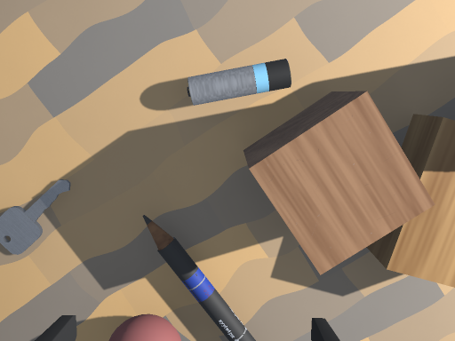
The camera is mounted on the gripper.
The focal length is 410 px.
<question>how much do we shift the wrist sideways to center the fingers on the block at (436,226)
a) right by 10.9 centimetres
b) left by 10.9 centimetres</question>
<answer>a)</answer>
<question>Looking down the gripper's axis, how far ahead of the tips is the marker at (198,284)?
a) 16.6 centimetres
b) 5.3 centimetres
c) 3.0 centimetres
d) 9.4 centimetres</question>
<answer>d)</answer>
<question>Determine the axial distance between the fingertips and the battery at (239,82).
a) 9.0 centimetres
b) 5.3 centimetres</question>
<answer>a)</answer>
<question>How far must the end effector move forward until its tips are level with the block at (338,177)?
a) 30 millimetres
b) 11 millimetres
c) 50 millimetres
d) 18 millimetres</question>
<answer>c)</answer>
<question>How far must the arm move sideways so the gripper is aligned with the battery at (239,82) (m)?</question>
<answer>Right by 0.016 metres</answer>
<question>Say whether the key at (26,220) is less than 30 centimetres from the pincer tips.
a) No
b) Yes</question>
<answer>b)</answer>
